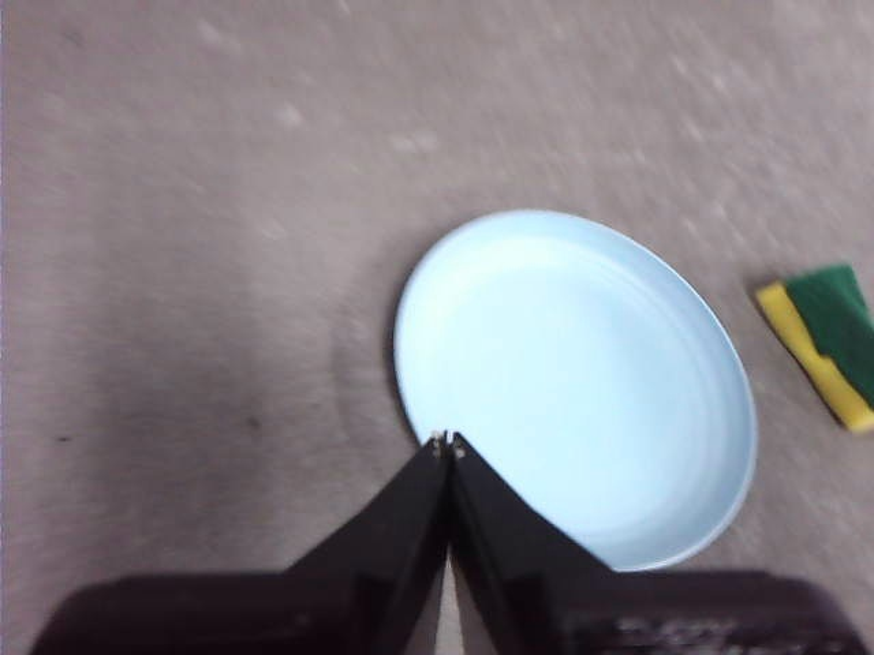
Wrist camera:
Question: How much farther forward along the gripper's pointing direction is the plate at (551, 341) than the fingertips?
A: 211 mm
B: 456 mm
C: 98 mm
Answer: A: 211 mm

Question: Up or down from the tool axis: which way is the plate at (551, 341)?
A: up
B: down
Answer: B: down

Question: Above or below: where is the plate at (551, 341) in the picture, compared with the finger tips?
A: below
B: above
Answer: B: above

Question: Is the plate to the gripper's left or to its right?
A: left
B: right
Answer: B: right

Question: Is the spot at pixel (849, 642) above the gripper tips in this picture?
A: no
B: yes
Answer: A: no

